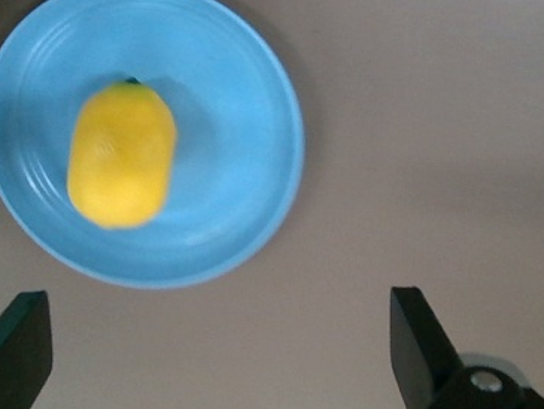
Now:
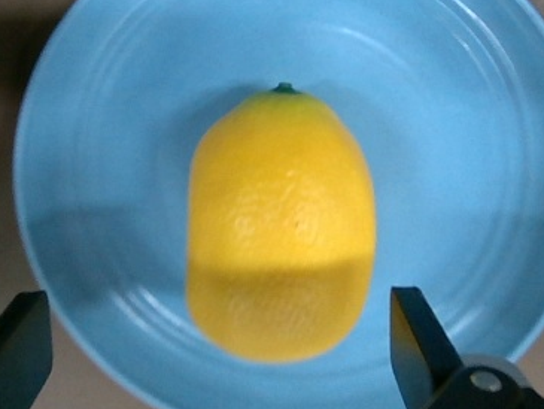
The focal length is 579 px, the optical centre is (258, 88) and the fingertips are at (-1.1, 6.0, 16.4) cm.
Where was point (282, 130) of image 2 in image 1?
[122, 104]
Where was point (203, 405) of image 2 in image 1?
[75, 254]
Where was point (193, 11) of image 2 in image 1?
[91, 29]
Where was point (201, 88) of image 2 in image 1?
[95, 73]
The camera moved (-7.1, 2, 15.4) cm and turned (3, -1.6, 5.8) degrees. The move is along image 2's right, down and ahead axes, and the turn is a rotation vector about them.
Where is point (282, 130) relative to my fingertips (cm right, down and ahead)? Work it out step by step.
Match in image 1: (122, 104)
Lens distortion: small
Without the rotation = (122, 104) rotated by (-3, 1.6, -5.8) degrees = (142, 147)
Parallax in x = 142 - 282 = -140 px
Pixels from centre = 142 - 258 = -116 px
Depth = (focal length * move right - pixels from centre * move ahead) / parallax = (579 * (-7.1) - (-116) * 15.4) / (-140) = (-4110.9 - (-1786.4)) / (-140) = -2324.5 / (-140) = 16.6 cm
Right of the camera = (x - centre x) * depth / focal length = (282 - 258) * 16.6 / 579 = 0.7 cm
Down from the camera = (y - centre y) * depth / focal length = (130 - 88) * 16.6 / 579 = 1.2 cm
Offset = (right, down, depth) - fingertips = (0.7, 1.2, 16.6) - (-1.1, 6.0, 16.4) = (1.8, -4.8, 0.2) cm
Would closing now pinch that exact spot? no
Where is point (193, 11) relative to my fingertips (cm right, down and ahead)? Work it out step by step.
Match in image 1: (91, 29)
Lens distortion: small
Without the rotation = (91, 29) rotated by (-3, 1.6, -5.8) degrees = (105, 76)
Parallax in x = 105 - 193 = -88 px
Pixels from centre = 105 - 258 = -153 px
Depth = (focal length * move right - pixels from centre * move ahead) / parallax = (579 * (-7.1) - (-153) * 15.4) / (-88) = (-4110.9 - (-2356.2)) / (-88) = -1754.7 / (-88) = 19.9 cm
Right of the camera = (x - centre x) * depth / focal length = (193 - 258) * 19.9 / 579 = -2.2 cm
Down from the camera = (y - centre y) * depth / focal length = (11 - 88) * 19.9 / 579 = -2.6 cm
Offset = (right, down, depth) - fingertips = (-2.2, -2.6, 19.9) - (-1.1, 6.0, 16.4) = (-1.1, -8.6, 3.5) cm
Would closing now pinch that exact spot? no
